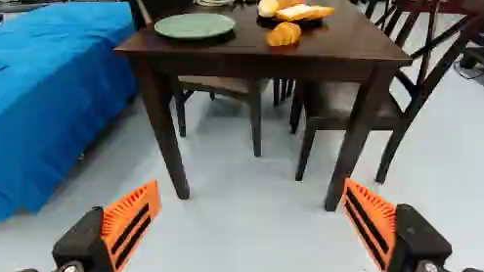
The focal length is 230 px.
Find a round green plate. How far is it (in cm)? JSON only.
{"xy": [189, 25], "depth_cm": 76.5}
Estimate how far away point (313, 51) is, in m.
0.628
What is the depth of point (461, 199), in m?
1.108
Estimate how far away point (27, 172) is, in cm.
93.1
